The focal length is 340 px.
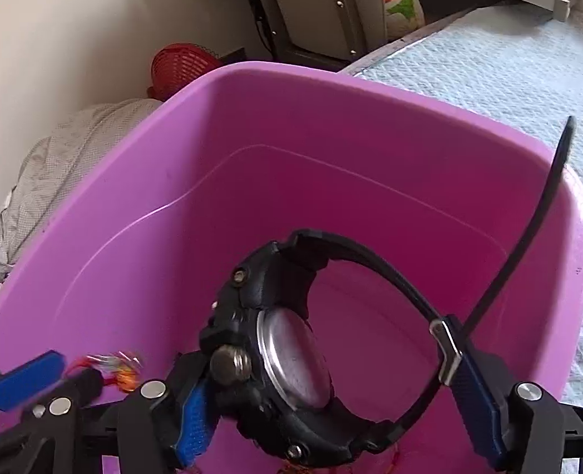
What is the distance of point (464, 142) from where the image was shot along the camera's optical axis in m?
0.151

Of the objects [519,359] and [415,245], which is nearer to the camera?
[519,359]

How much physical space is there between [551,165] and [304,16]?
774 mm

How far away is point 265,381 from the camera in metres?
0.091

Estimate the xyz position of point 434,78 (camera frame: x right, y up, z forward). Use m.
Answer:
(0.211, 0.244, 0.449)

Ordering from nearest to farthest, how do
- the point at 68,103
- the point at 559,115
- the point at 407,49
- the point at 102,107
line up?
the point at 559,115 → the point at 407,49 → the point at 102,107 → the point at 68,103

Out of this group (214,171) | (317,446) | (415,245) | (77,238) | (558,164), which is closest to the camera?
(317,446)

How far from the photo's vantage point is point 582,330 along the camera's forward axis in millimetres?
223

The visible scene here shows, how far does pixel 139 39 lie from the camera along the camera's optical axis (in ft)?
2.980

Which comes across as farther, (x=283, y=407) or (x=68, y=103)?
(x=68, y=103)

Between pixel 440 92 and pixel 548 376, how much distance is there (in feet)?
1.493

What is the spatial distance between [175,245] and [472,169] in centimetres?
21.2

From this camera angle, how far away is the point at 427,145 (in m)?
0.168

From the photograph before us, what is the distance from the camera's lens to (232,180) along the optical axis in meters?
0.271

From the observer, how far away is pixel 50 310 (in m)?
0.183

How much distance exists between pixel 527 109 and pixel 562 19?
371mm

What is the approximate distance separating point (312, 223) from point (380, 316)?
0.100m

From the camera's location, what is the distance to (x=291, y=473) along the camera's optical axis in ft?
0.748

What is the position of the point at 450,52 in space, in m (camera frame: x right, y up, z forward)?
(0.263, 0.324, 0.483)

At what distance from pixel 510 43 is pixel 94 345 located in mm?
781

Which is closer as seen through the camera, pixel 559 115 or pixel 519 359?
pixel 519 359

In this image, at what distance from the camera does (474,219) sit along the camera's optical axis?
0.581 feet

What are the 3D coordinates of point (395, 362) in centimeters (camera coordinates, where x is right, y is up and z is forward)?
(8.4, -10.4, 26.0)
